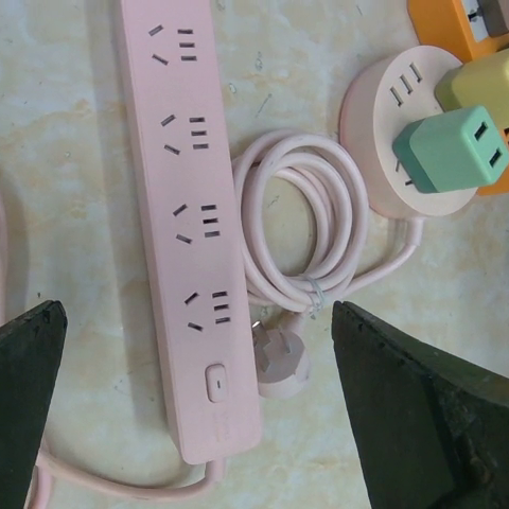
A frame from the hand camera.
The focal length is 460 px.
Q1. With only rightward moves allowed in the camera's view, which of the teal USB charger plug located at (450, 148) or the pink power strip located at (169, 58) should be moved to close the gap between them?
A1. The pink power strip

Q2. Trimming a strip off just one side edge, which side, left or right, would you crop to cut out the pink power strip located at (169, 58) but keep the teal USB charger plug located at (450, 148)?
A2. Left

